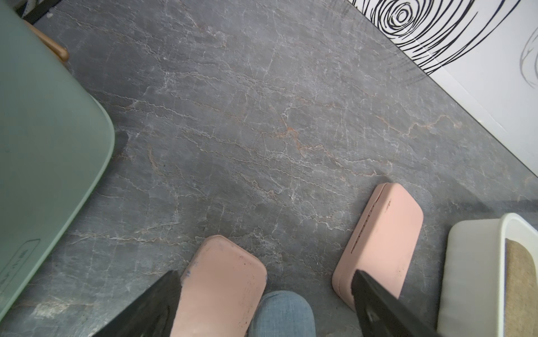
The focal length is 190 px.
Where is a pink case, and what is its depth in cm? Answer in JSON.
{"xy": [384, 239], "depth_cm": 23.2}
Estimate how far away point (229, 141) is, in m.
0.216
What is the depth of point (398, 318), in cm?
6.4
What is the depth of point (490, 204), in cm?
39.0
